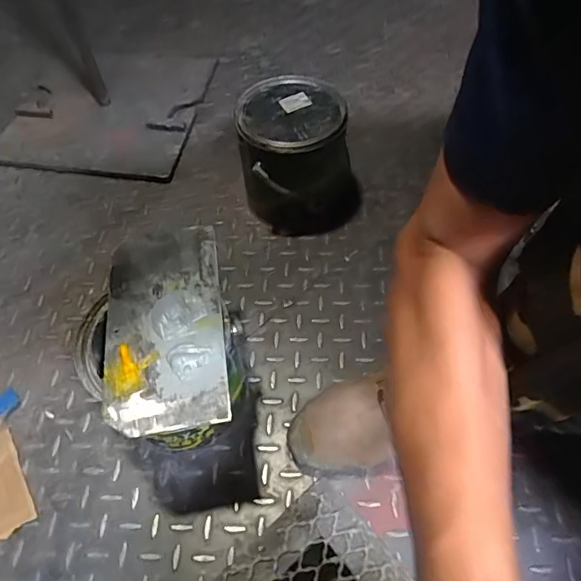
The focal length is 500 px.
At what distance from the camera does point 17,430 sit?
0.62 m

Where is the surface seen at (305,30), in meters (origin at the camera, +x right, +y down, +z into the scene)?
(0.031, -0.556, 1.062)

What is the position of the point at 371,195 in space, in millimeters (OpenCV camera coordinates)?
(134, -157, 821)

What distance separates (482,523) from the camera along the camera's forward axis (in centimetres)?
20.9

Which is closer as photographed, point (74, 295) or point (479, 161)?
point (479, 161)

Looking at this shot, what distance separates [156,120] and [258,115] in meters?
0.31

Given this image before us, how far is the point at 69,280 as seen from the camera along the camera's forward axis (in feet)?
2.46

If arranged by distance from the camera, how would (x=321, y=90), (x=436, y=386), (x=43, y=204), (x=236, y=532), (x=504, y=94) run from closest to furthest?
(x=504, y=94), (x=436, y=386), (x=236, y=532), (x=321, y=90), (x=43, y=204)

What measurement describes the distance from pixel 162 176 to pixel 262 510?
0.56 meters

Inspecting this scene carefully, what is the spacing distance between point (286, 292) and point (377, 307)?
0.436 ft

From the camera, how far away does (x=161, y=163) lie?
0.85 m

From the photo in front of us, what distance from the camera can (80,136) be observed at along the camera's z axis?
893mm

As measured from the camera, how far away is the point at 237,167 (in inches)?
34.52

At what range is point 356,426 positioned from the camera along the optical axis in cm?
56.8

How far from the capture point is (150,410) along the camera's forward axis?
0.46 metres

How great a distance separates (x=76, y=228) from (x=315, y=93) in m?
0.43

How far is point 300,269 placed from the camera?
2.447 ft

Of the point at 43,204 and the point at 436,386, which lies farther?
the point at 43,204

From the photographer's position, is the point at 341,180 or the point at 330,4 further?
the point at 330,4

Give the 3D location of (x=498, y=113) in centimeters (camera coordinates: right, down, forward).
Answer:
(10.1, -8.6, 24.1)

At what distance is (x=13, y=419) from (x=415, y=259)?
0.56 metres

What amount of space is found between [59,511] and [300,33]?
38.69 inches

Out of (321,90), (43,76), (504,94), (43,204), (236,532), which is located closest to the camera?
(504,94)
